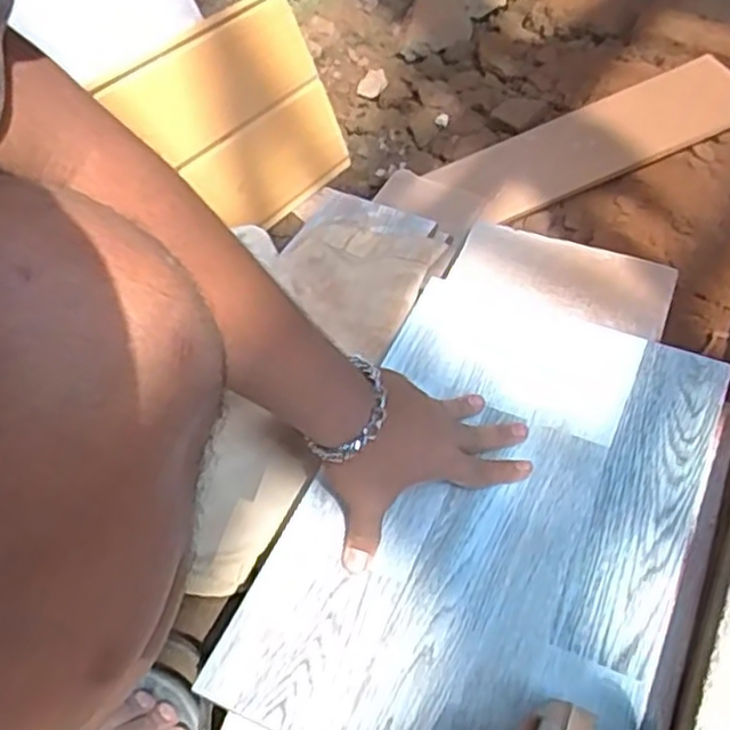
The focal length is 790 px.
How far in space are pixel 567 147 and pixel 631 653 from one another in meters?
0.592

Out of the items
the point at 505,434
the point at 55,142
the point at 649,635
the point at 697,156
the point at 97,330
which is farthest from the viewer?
the point at 697,156

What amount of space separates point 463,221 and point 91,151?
1.830 ft

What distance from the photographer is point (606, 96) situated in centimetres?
93.7

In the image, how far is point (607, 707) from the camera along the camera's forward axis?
48.9cm

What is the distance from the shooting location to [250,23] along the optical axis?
2.770 feet

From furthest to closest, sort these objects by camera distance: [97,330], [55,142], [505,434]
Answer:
[505,434], [55,142], [97,330]

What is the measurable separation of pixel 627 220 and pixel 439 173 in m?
0.222

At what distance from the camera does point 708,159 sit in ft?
2.917

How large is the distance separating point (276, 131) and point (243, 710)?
60.7 cm

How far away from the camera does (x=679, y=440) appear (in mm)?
600

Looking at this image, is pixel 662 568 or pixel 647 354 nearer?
pixel 662 568

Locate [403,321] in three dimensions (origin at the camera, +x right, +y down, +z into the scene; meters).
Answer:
(0.035, -0.039, 0.713)

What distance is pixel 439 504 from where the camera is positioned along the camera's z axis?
58.7 centimetres

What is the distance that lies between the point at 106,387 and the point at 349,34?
94.8 cm

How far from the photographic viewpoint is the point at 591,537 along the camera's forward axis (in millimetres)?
561

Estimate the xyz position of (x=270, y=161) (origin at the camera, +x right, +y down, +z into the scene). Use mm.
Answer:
(-103, -224, 886)

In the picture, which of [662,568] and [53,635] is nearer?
[53,635]

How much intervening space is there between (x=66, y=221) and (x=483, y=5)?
0.985 m

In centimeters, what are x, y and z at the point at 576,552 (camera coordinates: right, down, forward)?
(15.1, 13.4, 55.5)

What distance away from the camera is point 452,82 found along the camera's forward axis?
1041 millimetres

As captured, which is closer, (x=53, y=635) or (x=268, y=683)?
(x=53, y=635)

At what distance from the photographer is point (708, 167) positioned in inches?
34.91
